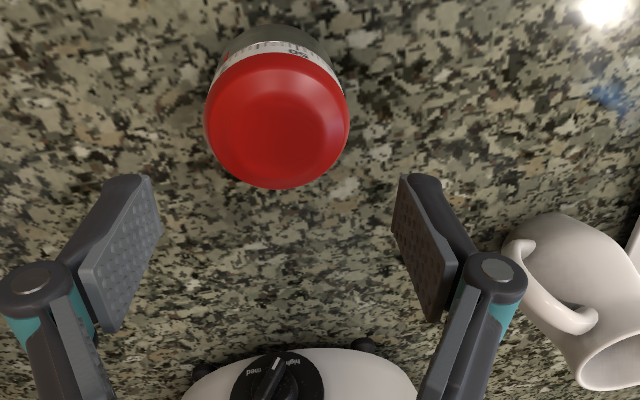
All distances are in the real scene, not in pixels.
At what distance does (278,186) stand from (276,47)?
0.191ft

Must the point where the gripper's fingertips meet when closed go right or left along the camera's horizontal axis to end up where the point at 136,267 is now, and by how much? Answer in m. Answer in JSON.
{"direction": "left", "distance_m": 0.041}

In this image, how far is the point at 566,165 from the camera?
0.263 metres

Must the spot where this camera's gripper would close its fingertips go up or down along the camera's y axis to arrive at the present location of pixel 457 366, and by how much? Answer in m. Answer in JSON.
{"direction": "down", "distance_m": 0.028}

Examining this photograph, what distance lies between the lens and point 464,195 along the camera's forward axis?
270mm

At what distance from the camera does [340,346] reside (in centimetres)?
36.0

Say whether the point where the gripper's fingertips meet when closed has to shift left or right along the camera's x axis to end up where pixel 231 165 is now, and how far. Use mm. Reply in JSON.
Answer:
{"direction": "left", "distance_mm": 24}

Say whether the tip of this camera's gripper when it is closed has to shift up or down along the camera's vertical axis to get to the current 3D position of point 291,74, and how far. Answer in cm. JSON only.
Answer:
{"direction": "up", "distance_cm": 5.1}

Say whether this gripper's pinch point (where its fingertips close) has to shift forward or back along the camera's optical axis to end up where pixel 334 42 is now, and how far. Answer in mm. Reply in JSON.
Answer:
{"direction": "forward", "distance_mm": 67}

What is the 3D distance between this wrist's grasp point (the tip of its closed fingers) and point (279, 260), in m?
0.159

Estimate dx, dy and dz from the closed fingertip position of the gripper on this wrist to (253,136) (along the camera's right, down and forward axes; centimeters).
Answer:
(-1.3, -3.0, 2.5)

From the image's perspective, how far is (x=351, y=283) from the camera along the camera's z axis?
31.1cm

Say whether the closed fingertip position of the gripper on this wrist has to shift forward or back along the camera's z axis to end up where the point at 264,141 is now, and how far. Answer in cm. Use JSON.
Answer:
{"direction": "forward", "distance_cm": 2.7}

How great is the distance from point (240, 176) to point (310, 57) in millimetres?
58

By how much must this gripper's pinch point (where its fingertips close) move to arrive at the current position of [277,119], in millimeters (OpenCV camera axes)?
(-3, -36, 22)

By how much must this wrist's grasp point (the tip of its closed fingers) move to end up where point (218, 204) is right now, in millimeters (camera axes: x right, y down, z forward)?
(-51, -1, 119)

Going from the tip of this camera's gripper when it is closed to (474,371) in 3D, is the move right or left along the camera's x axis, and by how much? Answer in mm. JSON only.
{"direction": "right", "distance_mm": 46}

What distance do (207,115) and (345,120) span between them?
2.20 inches

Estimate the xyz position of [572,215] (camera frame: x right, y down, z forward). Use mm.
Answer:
(183, 11, 291)

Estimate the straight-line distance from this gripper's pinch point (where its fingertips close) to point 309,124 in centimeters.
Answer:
4.3
